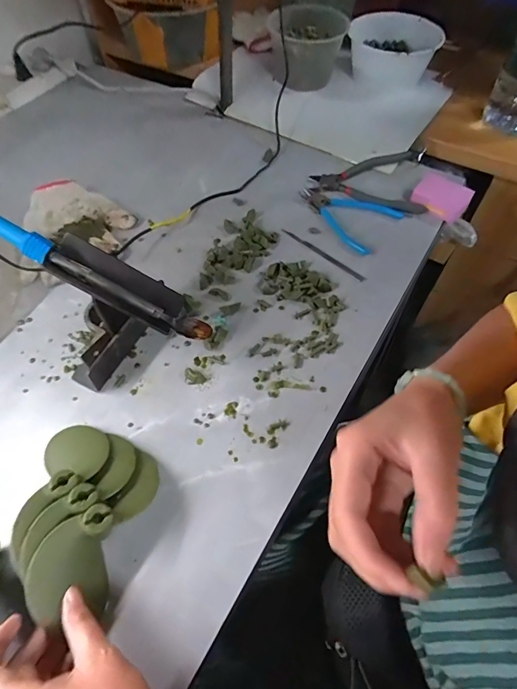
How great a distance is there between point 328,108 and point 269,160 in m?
0.18

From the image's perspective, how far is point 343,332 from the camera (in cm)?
48.6

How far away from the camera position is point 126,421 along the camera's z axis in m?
0.43

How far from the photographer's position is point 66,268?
406 millimetres

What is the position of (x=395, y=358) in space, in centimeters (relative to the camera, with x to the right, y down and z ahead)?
(38.7, 4.1, 113.0)

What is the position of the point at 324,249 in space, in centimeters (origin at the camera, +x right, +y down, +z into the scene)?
(9.2, -13.3, 56.7)

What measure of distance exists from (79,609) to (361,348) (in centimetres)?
36.8

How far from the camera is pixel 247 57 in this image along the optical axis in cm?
87.7

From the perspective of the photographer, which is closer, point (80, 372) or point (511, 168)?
point (80, 372)

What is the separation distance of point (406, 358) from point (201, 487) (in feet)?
2.86

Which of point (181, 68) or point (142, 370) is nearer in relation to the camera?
point (142, 370)

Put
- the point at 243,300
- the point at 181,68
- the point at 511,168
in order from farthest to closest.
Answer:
1. the point at 181,68
2. the point at 511,168
3. the point at 243,300

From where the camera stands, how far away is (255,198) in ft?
2.06

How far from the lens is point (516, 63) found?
2.142 feet

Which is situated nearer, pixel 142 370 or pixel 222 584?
pixel 222 584

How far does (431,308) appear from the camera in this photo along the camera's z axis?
972 mm

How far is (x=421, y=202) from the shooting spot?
59.6 cm

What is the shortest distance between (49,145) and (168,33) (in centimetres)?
35.3

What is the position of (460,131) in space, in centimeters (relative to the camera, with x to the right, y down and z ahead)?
(35.3, -37.1, 71.3)

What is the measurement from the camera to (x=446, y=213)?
593mm

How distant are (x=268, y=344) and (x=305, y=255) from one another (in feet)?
0.51

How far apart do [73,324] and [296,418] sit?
30.1 centimetres

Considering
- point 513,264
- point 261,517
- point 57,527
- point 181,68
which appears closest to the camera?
point 57,527
